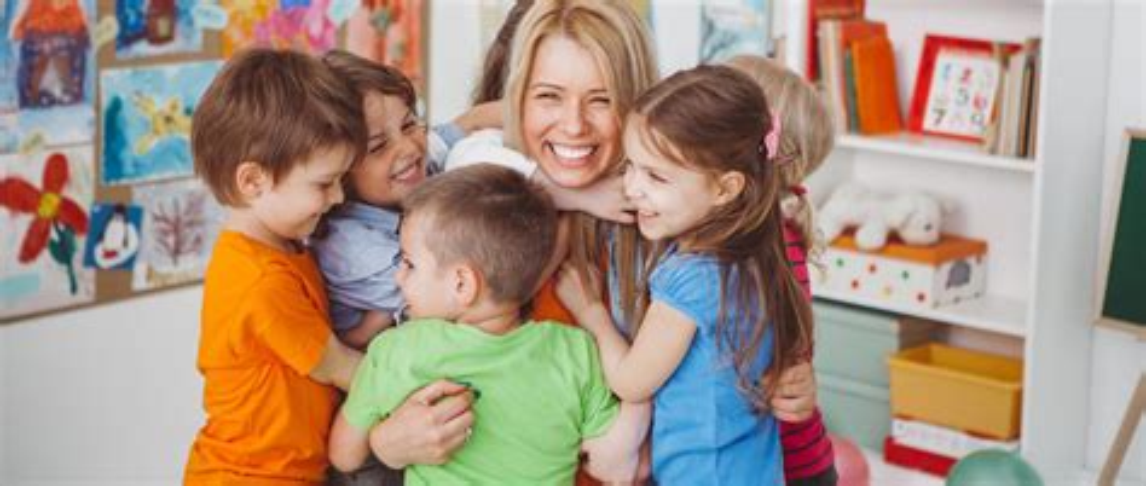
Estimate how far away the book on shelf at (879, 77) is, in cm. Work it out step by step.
Edges: (871, 34), (880, 134)
Real size ≈ 26.7 cm
Apparent size = √((880 − 871)² + (134 − 34)²) = 100 px
Focal length ≈ 1710 px
Distance = focal length × real size / apparent size = 1710 × 26.7 / 100 = 456.6 cm
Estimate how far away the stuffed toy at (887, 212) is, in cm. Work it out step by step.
Edges: (816, 212), (942, 227)
Real size ≈ 33.1 cm
Apparent size = √((942 − 816)² + (227 − 212)²) = 127 px
Distance = focal length × real size / apparent size = 1710 × 33.1 / 127 = 445.7 cm
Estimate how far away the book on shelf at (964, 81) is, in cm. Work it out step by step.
Edges: (971, 37), (955, 138)
Real size ≈ 26.6 cm
Apparent size = √((971 − 955)² + (138 − 37)²) = 102 px
Distance = focal length × real size / apparent size = 1710 × 26.6 / 102 = 445.9 cm
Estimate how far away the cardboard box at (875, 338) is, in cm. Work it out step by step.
Edges: (814, 305), (937, 328)
Real size ≈ 33.6 cm
Apparent size = √((937 − 814)² + (328 − 305)²) = 125 px
Distance = focal length × real size / apparent size = 1710 × 33.6 / 125 = 459.6 cm
